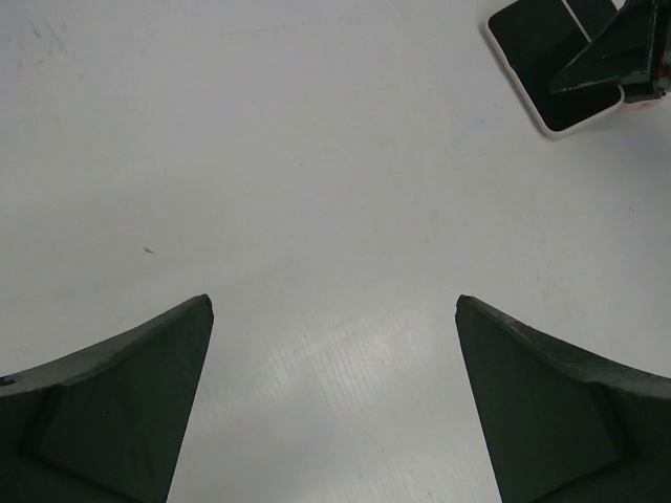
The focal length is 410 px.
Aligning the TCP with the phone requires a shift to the right.
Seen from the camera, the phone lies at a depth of 432 mm.
